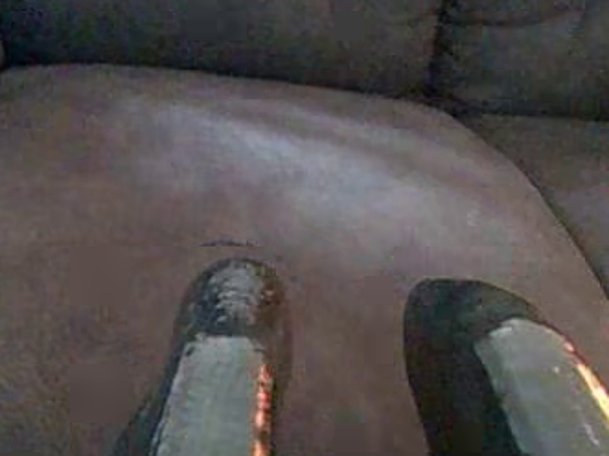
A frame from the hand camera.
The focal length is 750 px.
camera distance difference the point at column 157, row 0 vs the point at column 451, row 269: 24.7 centimetres
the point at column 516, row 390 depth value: 6.6 centimetres
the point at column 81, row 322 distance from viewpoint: 36.5 centimetres
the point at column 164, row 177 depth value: 47.8 centimetres
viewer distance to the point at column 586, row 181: 65.5 centimetres
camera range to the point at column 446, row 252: 47.3 centimetres
